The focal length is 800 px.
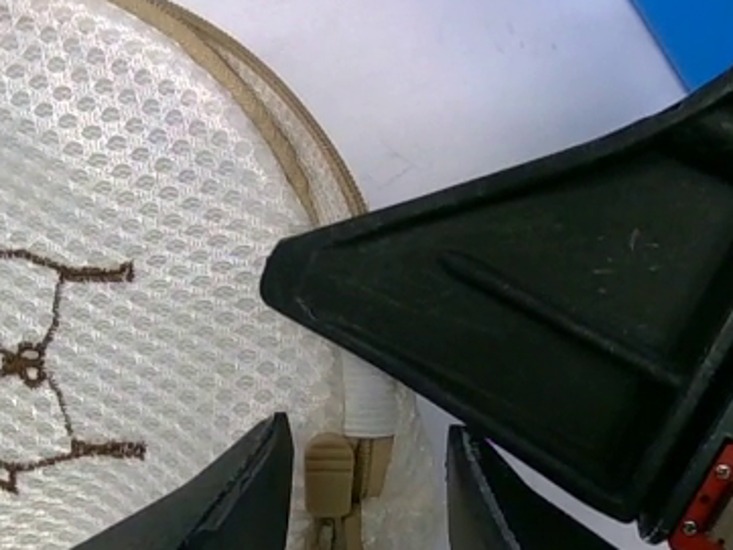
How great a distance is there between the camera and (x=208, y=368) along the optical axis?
165 mm

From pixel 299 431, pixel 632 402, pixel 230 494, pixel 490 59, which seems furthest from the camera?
pixel 490 59

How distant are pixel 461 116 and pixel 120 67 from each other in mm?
229

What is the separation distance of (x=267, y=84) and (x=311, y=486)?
0.085 metres

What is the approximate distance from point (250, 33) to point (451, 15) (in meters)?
0.097

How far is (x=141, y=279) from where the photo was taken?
0.166 meters

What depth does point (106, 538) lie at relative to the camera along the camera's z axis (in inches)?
3.52

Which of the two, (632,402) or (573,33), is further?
(573,33)

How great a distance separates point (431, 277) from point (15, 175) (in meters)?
0.090

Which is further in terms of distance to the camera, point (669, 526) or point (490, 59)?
point (490, 59)

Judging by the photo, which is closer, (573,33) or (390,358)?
(390,358)

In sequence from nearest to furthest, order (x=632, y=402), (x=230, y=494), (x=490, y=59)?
(x=230, y=494) < (x=632, y=402) < (x=490, y=59)

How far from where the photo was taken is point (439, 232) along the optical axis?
14.4 cm

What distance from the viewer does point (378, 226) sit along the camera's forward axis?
14.5 centimetres

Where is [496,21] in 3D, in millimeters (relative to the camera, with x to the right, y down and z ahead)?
(63, -122, 394)

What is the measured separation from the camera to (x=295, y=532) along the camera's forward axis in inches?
6.37

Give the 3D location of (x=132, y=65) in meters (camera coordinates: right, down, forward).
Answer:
(-0.047, -0.042, 0.166)

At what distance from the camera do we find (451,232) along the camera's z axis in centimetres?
14.3

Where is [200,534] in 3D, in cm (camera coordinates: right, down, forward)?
(-1.9, 2.9, 8.8)

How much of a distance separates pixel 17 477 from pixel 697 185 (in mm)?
142

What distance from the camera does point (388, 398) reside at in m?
0.164

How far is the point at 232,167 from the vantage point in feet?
0.538

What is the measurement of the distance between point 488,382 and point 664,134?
0.052 meters
